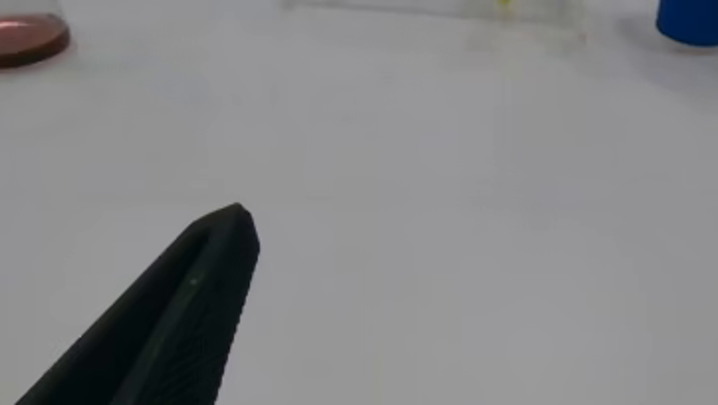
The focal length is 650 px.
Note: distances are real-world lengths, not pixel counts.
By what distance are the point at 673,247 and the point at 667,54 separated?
8.77 inches

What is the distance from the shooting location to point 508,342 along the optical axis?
26.8 cm

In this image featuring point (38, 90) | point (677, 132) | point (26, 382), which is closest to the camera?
point (26, 382)

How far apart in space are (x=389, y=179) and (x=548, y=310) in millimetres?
121

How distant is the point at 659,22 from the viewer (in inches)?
19.08

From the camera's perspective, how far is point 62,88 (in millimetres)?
445

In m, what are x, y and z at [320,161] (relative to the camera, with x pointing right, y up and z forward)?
(-0.020, 0.022, 0.376)

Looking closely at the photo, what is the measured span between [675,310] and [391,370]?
0.440ft

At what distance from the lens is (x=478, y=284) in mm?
295

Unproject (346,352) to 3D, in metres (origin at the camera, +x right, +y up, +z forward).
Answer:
(-0.005, -0.062, 0.269)

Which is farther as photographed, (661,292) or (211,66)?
(211,66)

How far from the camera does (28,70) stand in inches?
18.25

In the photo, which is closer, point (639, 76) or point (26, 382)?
point (26, 382)

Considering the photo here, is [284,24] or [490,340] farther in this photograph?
[284,24]

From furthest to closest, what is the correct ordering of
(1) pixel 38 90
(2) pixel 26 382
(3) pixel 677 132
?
(1) pixel 38 90 > (3) pixel 677 132 > (2) pixel 26 382

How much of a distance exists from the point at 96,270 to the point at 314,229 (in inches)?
3.95

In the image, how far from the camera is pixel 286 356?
0.269 meters

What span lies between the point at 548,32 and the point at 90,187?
34.2 cm

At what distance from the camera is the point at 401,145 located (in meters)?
0.386

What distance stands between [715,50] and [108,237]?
17.29 inches

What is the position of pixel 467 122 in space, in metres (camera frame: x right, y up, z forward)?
(0.069, 0.050, 0.404)

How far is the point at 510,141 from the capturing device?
1.265 ft

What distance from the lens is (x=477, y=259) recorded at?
30.9cm
